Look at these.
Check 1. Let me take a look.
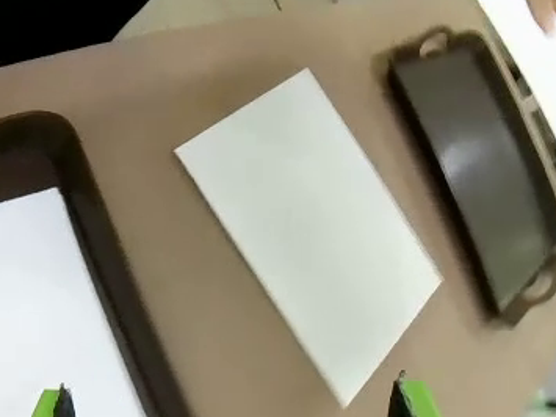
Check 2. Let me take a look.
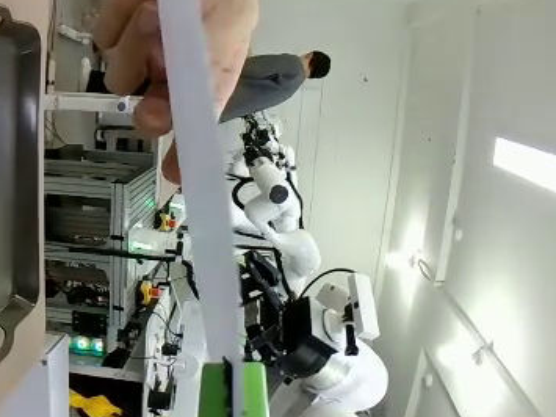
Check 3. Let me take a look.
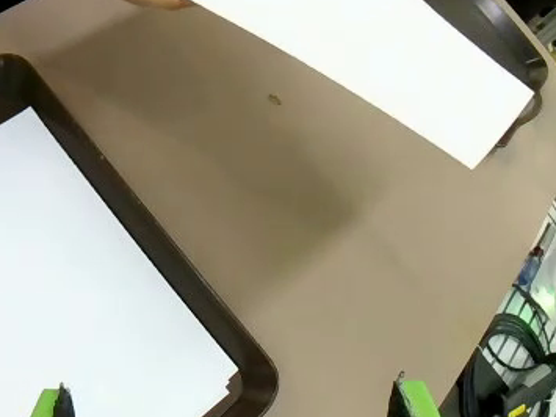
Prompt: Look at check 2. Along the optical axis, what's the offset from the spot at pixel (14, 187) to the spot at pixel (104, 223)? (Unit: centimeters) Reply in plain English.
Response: Relative to the camera, the spot at pixel (104, 223) is deeper than the spot at pixel (14, 187) by 213.7cm.

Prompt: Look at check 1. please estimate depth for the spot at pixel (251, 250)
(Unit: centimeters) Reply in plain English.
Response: The scene depth at the spot at pixel (251, 250) is 51.8cm.

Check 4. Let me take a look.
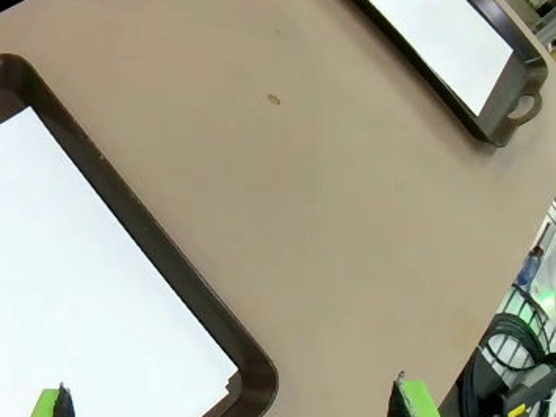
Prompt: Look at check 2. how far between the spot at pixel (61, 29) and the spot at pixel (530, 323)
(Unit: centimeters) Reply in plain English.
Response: A straight line from the spot at pixel (61, 29) to the spot at pixel (530, 323) would be 317.9cm long.

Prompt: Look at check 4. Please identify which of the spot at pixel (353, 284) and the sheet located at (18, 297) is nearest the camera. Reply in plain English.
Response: Of the spot at pixel (353, 284) and the sheet located at (18, 297), the lower depth value goes to the sheet located at (18, 297).

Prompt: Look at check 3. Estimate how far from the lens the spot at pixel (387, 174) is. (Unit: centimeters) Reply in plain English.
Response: The distance between the lens and the spot at pixel (387, 174) is 64.4cm.

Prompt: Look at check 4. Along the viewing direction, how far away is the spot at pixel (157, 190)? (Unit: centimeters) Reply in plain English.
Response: The distance between the lens and the spot at pixel (157, 190) is 50.6cm.

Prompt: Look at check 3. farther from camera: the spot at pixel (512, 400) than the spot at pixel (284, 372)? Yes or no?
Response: yes

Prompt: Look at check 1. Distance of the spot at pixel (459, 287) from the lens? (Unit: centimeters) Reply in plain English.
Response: The estimated depth of the spot at pixel (459, 287) from the camera is 69.6cm.

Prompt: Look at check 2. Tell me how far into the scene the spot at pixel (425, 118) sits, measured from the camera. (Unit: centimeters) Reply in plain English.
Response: The distance between the lens and the spot at pixel (425, 118) is 479.8cm.

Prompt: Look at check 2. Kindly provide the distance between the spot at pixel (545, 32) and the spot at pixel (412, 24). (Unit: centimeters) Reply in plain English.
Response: The distance of the spot at pixel (545, 32) from the spot at pixel (412, 24) is about 263.0cm.

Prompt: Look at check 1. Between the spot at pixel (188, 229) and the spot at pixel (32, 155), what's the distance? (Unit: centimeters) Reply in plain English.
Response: The segment joining the spot at pixel (188, 229) and the spot at pixel (32, 155) has a length of 14.9cm.

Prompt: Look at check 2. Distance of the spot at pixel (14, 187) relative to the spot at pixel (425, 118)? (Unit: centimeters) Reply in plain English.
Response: As the crow flies, the spot at pixel (425, 118) to the spot at pixel (14, 187) is 447.8cm.

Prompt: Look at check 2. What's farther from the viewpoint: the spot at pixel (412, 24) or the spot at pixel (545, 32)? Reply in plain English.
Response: As for the spot at pixel (412, 24) and the spot at pixel (545, 32), the farther away is the spot at pixel (412, 24).

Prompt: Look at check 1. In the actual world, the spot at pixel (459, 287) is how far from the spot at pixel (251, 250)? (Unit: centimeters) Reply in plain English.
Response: Between the spot at pixel (459, 287) and the spot at pixel (251, 250), the distance is 32.0cm.

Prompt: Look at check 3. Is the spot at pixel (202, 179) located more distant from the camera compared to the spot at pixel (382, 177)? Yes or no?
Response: no

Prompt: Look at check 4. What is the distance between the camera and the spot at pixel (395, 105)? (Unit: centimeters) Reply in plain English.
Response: The z-distance from the camera to the spot at pixel (395, 105) is 69.4cm.

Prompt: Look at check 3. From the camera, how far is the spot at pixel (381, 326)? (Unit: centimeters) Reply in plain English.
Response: The spot at pixel (381, 326) sits 56.5cm from the camera.

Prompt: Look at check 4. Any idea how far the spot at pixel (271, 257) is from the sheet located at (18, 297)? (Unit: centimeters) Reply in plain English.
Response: The vector from the spot at pixel (271, 257) to the sheet located at (18, 297) has a length of 23.7cm.

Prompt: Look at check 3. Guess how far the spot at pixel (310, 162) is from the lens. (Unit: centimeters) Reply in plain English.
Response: From the look of it, the spot at pixel (310, 162) is 59.7cm from the camera.

